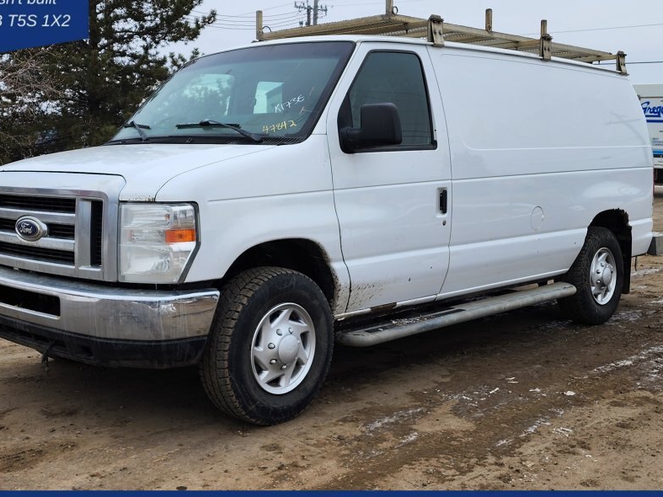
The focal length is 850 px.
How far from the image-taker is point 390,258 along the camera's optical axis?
5448 mm

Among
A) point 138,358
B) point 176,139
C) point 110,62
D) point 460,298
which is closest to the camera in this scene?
point 138,358

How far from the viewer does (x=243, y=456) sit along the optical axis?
14.4 feet

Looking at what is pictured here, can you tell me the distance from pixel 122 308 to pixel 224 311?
551 millimetres

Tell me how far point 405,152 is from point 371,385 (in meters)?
1.57

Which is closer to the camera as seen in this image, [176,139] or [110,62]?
[176,139]

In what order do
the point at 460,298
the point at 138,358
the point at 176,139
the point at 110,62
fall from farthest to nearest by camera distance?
the point at 110,62
the point at 460,298
the point at 176,139
the point at 138,358

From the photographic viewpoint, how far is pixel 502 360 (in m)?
6.54

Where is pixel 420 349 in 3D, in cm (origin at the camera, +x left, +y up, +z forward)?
(-71, -80, 687)

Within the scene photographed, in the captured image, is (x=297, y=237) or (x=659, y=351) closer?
(x=297, y=237)

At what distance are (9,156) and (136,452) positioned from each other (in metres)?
17.3

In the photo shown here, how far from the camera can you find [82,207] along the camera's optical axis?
4407mm

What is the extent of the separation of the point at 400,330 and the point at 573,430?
1.19m

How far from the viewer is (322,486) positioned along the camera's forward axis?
403 cm

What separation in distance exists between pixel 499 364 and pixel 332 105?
8.14 feet

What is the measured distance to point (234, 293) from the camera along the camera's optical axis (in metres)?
4.57

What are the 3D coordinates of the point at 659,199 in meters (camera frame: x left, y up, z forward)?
(-10.12, 1.53, 26.87)

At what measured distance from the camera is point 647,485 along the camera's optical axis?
4137 millimetres

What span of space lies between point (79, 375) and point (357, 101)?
2667 millimetres

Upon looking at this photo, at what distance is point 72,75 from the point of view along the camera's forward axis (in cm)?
2135

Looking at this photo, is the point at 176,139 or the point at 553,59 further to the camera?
the point at 553,59

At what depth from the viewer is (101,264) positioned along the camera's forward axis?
172 inches

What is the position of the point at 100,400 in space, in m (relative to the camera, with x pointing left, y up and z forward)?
(1.45, -0.95, 5.29)
